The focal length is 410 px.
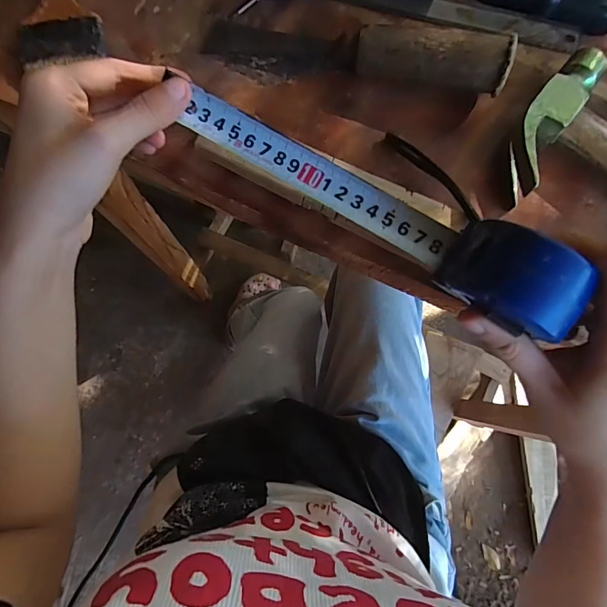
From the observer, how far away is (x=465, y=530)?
107.2cm

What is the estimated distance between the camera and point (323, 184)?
0.765 ft

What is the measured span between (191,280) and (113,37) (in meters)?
0.63

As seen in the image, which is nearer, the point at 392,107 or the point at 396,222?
the point at 396,222

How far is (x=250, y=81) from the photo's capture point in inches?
12.06

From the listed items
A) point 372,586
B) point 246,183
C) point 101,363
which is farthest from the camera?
point 101,363

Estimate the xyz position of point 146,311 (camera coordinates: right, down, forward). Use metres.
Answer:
(-0.419, 0.021, 1.110)

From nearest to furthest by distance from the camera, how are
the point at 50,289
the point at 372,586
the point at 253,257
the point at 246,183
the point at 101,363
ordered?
the point at 372,586 → the point at 50,289 → the point at 246,183 → the point at 253,257 → the point at 101,363

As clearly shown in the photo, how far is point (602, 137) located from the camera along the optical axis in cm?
27.2

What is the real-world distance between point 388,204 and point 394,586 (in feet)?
0.65

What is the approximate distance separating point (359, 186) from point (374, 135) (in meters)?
0.09

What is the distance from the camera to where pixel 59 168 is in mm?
204

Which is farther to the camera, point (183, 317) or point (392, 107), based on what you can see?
point (183, 317)

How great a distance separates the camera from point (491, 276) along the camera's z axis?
0.617ft

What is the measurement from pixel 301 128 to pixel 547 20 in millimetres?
208

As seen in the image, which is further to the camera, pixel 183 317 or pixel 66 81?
pixel 183 317

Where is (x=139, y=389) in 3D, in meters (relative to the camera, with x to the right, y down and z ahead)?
(-0.445, 0.234, 1.124)

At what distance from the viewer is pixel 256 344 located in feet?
1.98

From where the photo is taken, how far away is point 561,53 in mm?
313

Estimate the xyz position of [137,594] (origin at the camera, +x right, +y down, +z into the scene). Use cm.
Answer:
(-6.7, 11.8, 16.8)

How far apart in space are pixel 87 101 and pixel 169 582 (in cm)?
24.9

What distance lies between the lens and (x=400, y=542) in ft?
1.12

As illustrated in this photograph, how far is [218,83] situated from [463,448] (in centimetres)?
107.8
